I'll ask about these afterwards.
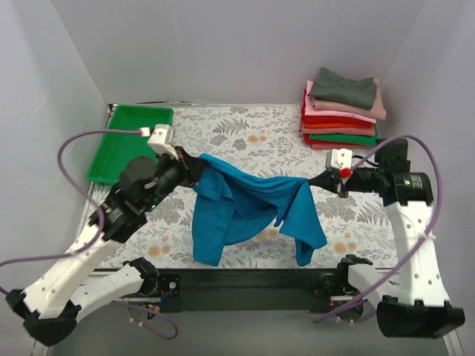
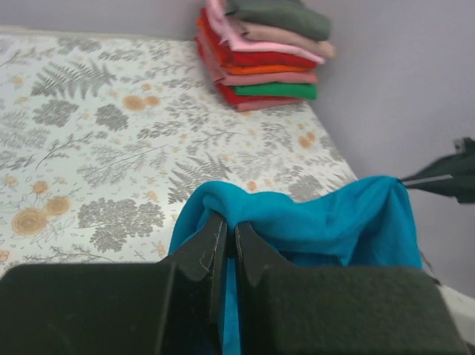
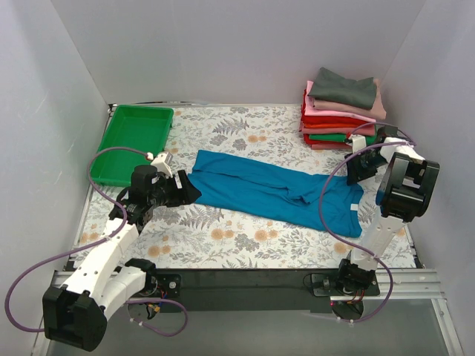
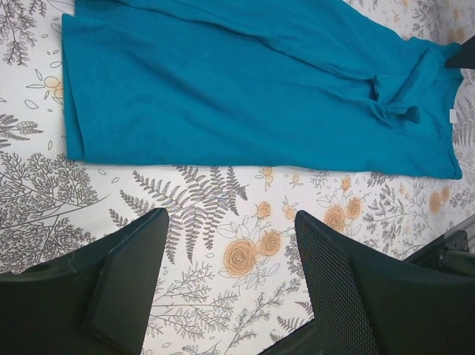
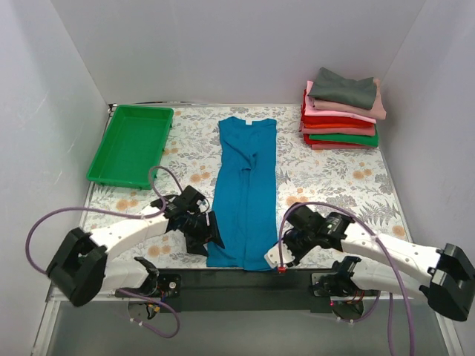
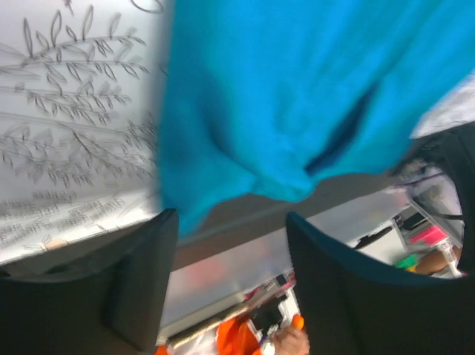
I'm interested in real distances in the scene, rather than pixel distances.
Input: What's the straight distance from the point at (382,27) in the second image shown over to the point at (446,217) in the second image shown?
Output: It comes to 47.6 centimeters.
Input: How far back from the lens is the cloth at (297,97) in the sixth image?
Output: It's roughly 14.6 centimeters from the lens.
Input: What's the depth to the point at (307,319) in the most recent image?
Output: Its depth is about 9.9 centimeters.
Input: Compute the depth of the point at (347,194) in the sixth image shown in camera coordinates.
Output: 36.8 centimeters, roughly.
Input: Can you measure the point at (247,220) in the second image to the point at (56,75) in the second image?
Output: Estimated: 56.2 centimeters.
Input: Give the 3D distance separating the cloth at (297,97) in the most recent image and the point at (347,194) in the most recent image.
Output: Best guess: 25.6 centimeters.
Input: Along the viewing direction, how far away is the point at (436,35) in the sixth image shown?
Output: I'd estimate 15.9 centimeters.
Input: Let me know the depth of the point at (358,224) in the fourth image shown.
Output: Somewhere near 40.2 centimeters.
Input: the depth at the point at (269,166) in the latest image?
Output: About 15.5 centimeters from the camera.
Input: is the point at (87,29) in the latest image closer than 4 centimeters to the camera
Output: No.
